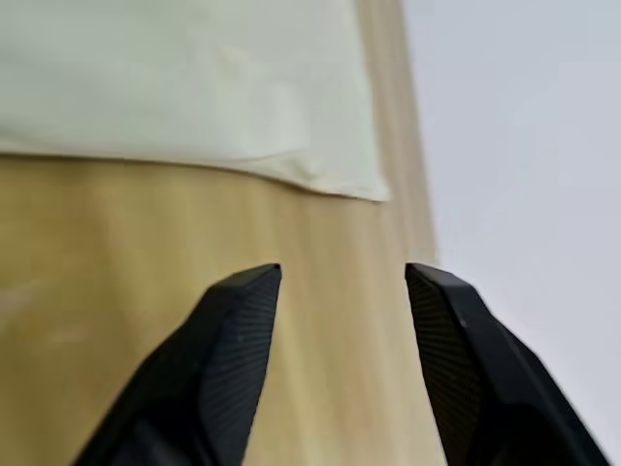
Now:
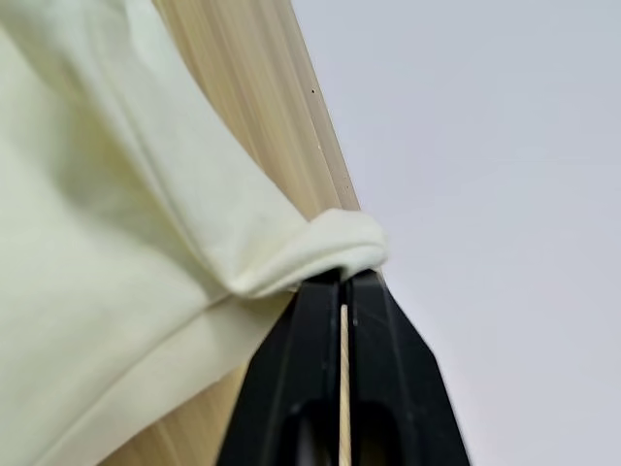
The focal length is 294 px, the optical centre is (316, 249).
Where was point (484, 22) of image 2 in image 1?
[565, 20]
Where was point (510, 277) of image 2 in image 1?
[551, 230]
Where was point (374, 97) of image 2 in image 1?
[464, 68]
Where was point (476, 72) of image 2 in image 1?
[553, 57]
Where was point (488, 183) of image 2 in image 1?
[547, 148]
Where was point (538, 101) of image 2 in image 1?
[600, 86]
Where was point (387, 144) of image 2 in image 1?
[467, 107]
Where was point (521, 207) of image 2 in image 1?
[571, 171]
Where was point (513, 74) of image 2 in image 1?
[583, 62]
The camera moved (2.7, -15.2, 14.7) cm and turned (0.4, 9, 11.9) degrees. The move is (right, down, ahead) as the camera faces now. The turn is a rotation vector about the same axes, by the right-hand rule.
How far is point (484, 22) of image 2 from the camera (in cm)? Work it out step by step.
In image 1: (565, 20)
Lens distortion: too large to triangulate
Depth by eye ≈ 40.0 cm
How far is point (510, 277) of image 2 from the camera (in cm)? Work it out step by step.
In image 1: (551, 230)
Lens distortion: small
With the camera's turn undone = (551, 230) rotated by (-0.4, -9, -11.9) degrees = (476, 195)
Parallax in y = 195 − 277 = -82 px
Pixels from centre = 195 − 249 = -54 px
Depth = (focal length × move down − pixels from centre × move ahead) ÷ parallax = (294 × (-15.2) − (-54) × 14.7) ÷ (-82) = (-4468.8 − (-793.8)) ÷ (-82) = -3675 ÷ (-82) = 44.8 cm
